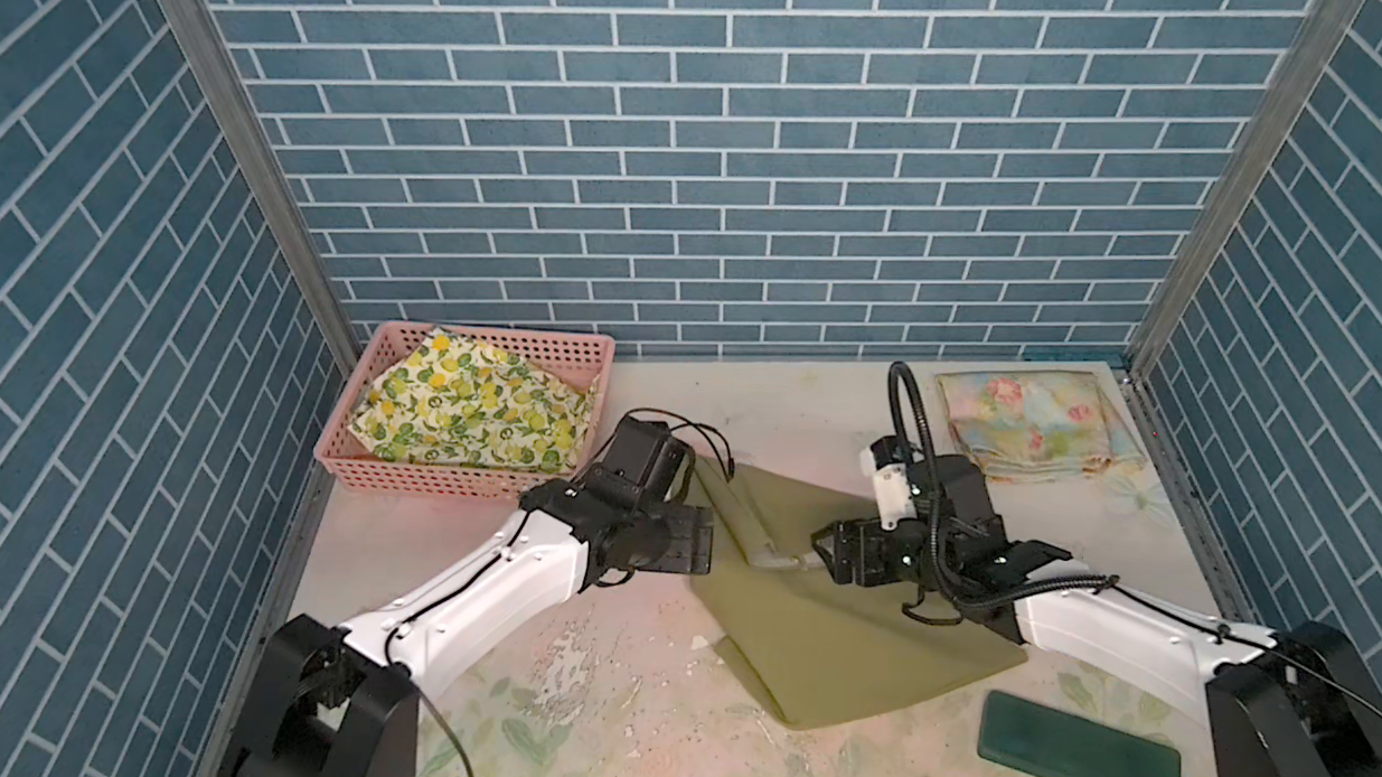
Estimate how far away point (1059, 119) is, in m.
0.99
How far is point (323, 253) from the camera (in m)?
1.12
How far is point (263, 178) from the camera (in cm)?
100.5
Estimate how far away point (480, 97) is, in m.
0.96
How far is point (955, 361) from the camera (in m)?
1.25
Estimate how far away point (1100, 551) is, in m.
1.04
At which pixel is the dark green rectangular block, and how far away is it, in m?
(1050, 743), 0.874 m
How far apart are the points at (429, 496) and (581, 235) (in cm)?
39.9
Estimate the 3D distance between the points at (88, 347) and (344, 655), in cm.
48.6
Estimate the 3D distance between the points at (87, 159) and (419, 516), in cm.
50.7
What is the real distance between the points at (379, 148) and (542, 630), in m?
0.62
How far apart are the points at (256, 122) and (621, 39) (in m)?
0.45
